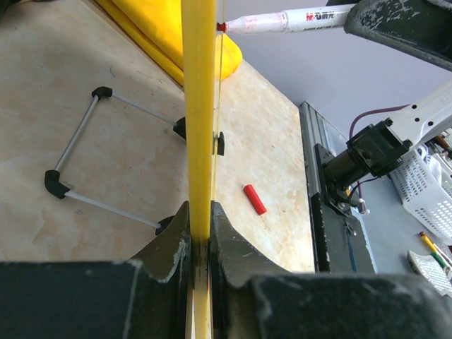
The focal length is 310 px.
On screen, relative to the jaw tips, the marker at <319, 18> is higher.
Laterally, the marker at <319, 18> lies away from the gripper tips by 0.055 metres right.
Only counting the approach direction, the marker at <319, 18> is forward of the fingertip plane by 0.063 metres.
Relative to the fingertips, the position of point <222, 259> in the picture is lower.
